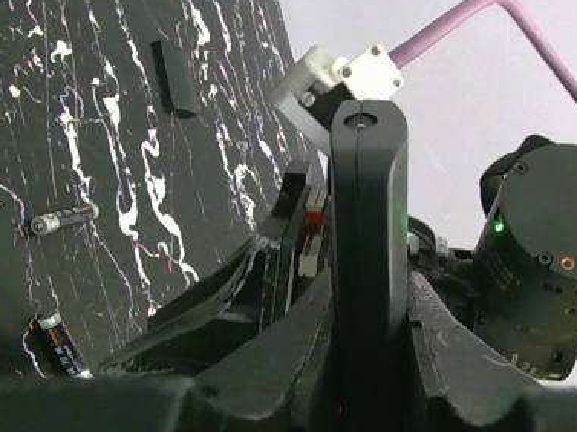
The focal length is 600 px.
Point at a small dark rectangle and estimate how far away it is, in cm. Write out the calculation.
Pixel: (173, 71)
Edges: (167, 41), (184, 119)
Apparent span = √((184 − 167)² + (119 − 41)²) = 80 px
Real span ≈ 6.4 cm
Depth = focal length × real span ÷ apparent span = 600 × 6.4 ÷ 80 = 48.0 cm
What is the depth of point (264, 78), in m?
0.67
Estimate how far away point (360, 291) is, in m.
0.10
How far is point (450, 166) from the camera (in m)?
0.84
